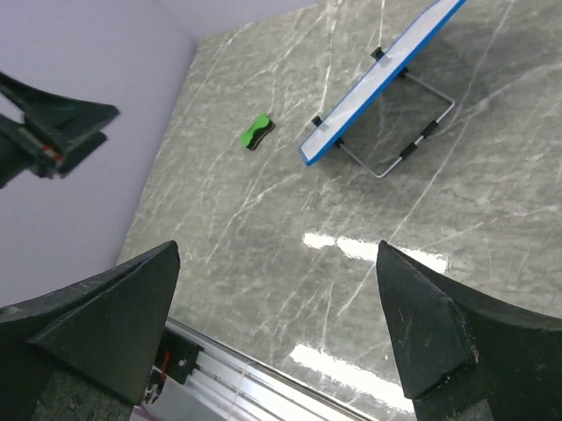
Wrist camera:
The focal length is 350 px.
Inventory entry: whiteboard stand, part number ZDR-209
is point (331, 35) nearer to camera compared to point (133, 73)
Write 1 for yes and 0 for no.
Answer:
1
distance camera the eraser at pixel (255, 132)
(in meters) Just the number.
Answer:
0.680
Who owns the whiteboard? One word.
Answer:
Unknown
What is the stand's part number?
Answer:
The stand's part number is ZDR-209.
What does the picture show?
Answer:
A gripper's view of a grey marbled surface with a small whiteboard on a wire stand, a green and black eraser-like object, and part of some black equipment at the left.
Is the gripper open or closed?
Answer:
The gripper is open.
How far back from the lens is point (407, 195) (meters)? Just the number.
Answer:
0.487
